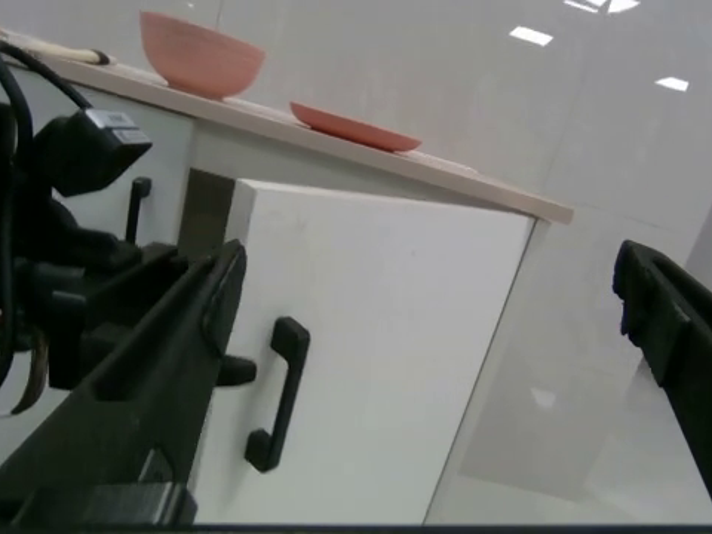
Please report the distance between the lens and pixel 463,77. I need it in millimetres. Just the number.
1040
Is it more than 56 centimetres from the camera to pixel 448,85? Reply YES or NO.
YES
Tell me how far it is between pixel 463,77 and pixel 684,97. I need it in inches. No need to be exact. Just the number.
20
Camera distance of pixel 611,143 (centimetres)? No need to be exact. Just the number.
105
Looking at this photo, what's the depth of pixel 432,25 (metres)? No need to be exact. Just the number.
1.02
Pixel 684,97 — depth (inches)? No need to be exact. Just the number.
40
